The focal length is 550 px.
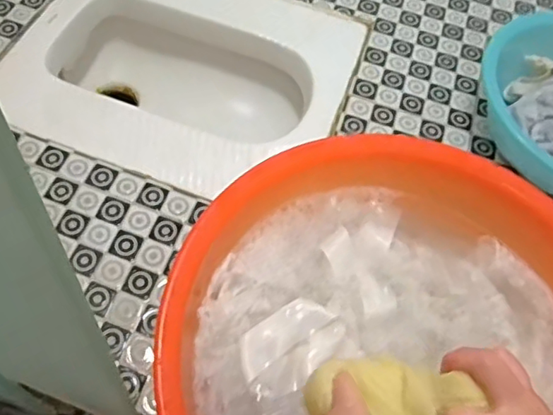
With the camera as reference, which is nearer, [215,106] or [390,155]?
[390,155]

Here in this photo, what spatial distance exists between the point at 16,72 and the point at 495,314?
71.3 centimetres

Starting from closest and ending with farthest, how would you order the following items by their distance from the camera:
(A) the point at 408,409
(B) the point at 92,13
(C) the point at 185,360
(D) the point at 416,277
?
(A) the point at 408,409 < (C) the point at 185,360 < (D) the point at 416,277 < (B) the point at 92,13

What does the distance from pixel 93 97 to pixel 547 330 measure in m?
0.656

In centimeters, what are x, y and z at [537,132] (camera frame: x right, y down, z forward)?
(35.4, -10.4, 77.7)

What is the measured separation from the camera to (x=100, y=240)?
2.231 feet

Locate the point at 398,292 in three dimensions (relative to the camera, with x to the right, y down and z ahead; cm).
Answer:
(13.1, 9.0, 62.0)

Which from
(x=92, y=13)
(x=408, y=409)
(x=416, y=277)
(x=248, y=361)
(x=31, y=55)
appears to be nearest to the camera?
(x=408, y=409)

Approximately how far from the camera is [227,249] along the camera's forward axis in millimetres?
580

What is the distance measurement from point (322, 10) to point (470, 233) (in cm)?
46.5

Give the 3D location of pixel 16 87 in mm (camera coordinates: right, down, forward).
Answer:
(-383, -176, 775)

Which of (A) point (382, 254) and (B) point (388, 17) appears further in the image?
(B) point (388, 17)

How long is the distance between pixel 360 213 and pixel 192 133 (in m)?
0.272

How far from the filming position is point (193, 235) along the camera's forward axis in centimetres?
53.6

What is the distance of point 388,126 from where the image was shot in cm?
82.8

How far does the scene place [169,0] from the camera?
904 mm

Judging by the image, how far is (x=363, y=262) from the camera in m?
0.635

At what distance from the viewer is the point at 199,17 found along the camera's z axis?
2.965 feet

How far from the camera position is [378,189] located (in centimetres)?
68.2

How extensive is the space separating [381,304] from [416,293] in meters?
0.041

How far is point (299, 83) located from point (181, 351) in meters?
0.534

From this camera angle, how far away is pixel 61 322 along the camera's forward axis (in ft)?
2.010

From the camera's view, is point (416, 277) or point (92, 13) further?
point (92, 13)
